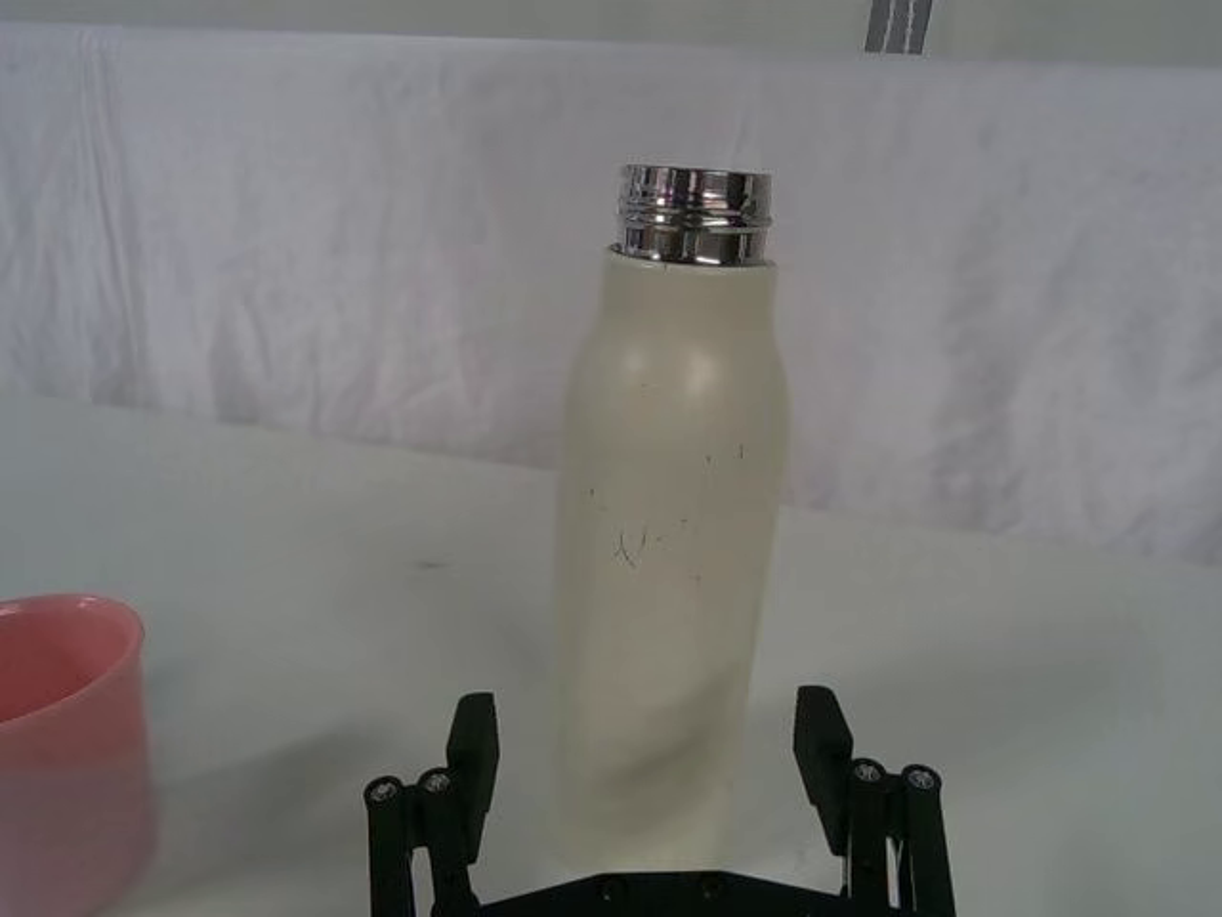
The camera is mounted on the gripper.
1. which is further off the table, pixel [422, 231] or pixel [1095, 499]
Pixel [422, 231] is higher.
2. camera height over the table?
It's 8.8 inches up.
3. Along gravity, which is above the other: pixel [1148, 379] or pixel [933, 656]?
Pixel [1148, 379] is higher.
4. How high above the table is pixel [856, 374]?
It's 3.8 inches up.
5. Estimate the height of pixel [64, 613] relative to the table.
Its height is 3.2 inches.
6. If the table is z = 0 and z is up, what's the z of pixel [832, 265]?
It's 6.9 inches up.
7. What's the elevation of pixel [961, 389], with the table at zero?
Its height is 3.7 inches.
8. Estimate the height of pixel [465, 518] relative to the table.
Its height is 0.0 inches.
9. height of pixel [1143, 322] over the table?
Its height is 6.1 inches.
